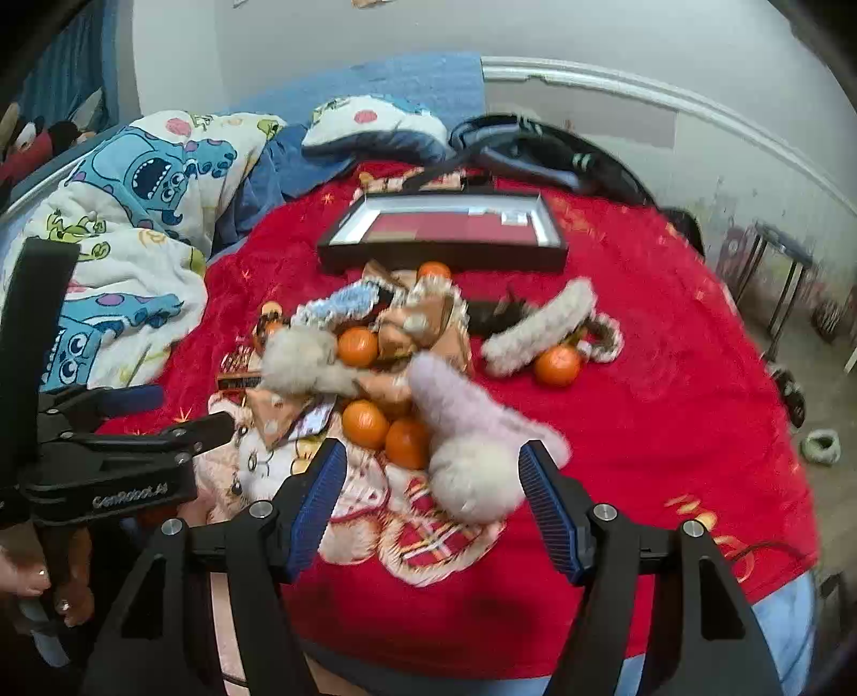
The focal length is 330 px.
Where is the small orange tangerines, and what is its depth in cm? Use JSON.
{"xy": [365, 424], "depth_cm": 19.4}
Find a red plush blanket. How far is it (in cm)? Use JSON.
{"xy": [670, 342], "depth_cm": 22.8}
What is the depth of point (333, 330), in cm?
24.3
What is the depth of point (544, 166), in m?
0.613
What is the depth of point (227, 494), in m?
0.187
